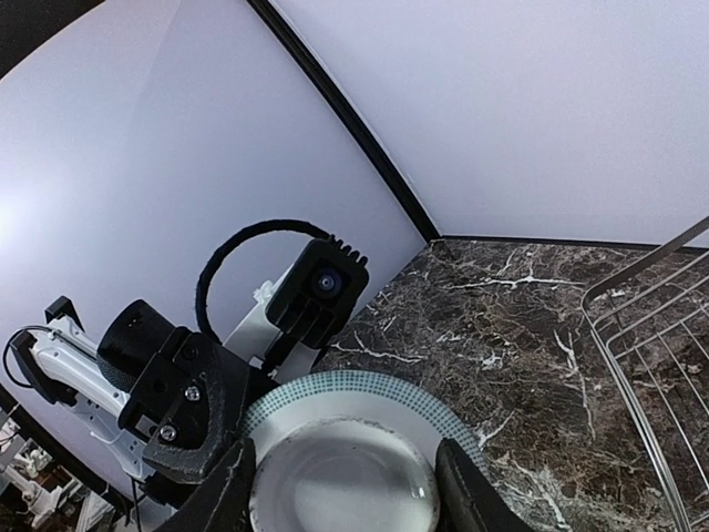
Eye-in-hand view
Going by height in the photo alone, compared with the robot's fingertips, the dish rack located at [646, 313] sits higher.
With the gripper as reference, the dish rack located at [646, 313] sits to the right.
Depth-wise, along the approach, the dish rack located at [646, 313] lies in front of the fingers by 22.7 cm.
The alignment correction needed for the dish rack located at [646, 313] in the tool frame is 35.1 cm to the right and 11.0 cm down.
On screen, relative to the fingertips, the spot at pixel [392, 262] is higher.
